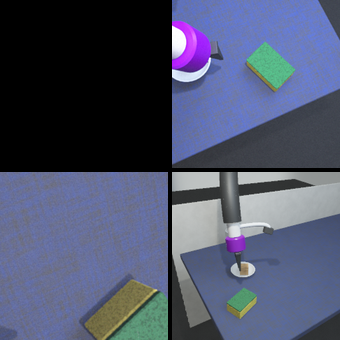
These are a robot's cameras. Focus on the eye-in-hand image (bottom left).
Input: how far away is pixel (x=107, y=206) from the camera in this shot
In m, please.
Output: 0.226
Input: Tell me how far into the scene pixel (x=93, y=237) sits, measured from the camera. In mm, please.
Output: 225
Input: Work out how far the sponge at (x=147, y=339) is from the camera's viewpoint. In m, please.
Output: 0.217
